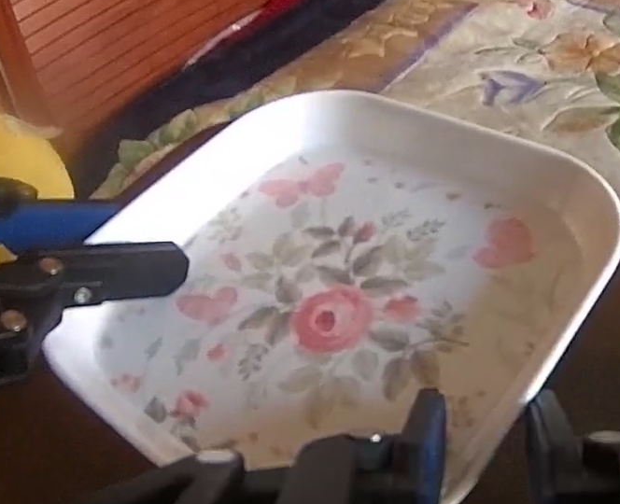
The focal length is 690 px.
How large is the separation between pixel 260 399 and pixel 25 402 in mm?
230

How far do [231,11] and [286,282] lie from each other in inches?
37.33

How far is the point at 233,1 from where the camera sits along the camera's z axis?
104.7 centimetres

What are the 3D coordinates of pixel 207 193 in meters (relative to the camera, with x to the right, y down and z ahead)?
(-0.032, -0.017, 0.210)

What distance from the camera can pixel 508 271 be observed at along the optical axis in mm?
173

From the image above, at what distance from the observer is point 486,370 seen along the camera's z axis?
0.516 feet

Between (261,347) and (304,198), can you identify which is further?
(304,198)

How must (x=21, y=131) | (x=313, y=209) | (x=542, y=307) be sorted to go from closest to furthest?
1. (x=542, y=307)
2. (x=313, y=209)
3. (x=21, y=131)

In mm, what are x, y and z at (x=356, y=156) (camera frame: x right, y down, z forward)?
(14, -30, 213)

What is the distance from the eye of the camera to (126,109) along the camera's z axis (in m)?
0.939

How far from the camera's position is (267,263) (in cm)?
19.8

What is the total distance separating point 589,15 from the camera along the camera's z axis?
103.3 centimetres

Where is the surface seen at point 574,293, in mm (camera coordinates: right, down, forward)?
(64, 10, 158)

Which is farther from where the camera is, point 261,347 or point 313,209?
point 313,209

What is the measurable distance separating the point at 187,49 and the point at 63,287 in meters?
0.905

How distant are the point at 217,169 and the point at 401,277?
6.7cm

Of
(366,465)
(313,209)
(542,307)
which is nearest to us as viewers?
(366,465)

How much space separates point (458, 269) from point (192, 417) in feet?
0.262

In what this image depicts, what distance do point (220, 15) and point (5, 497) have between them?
879 millimetres

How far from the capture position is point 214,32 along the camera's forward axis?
1.043 m

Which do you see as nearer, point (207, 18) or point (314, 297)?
point (314, 297)

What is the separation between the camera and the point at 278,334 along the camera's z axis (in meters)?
0.184

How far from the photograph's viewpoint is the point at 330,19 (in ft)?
3.455
